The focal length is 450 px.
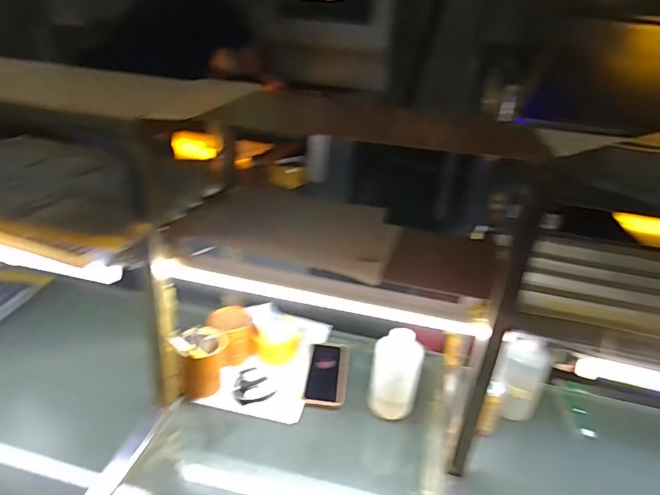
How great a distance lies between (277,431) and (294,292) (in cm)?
28.2

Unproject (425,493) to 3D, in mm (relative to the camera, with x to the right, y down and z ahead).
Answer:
(148, 380, 702)

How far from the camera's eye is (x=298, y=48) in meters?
2.27

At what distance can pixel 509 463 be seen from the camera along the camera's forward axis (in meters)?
1.14

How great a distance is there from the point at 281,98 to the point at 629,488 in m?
2.16

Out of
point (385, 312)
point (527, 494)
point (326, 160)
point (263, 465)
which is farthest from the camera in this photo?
point (326, 160)

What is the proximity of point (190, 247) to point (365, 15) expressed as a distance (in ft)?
6.24

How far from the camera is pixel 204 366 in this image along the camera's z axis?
813 mm

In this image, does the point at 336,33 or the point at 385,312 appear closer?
the point at 385,312

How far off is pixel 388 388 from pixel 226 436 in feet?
0.94

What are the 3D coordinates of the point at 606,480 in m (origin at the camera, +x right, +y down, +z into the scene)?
(0.647, 0.546, 1.064)

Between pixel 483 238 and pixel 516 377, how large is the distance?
258mm

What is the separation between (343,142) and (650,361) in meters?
1.25

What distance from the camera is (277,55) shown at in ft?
7.42

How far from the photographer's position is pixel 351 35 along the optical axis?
2.28 meters

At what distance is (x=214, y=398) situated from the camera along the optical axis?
83.2 cm

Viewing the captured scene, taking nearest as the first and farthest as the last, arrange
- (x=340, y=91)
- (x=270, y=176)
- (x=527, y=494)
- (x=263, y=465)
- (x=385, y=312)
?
1. (x=385, y=312)
2. (x=263, y=465)
3. (x=527, y=494)
4. (x=270, y=176)
5. (x=340, y=91)

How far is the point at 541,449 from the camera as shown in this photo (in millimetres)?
1129

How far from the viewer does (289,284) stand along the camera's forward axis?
2.476 feet

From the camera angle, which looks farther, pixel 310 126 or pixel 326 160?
pixel 310 126

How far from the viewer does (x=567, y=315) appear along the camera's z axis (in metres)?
0.57

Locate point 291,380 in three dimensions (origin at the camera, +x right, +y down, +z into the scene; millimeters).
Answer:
(-73, 254, 865)

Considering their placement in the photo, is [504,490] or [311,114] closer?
[504,490]
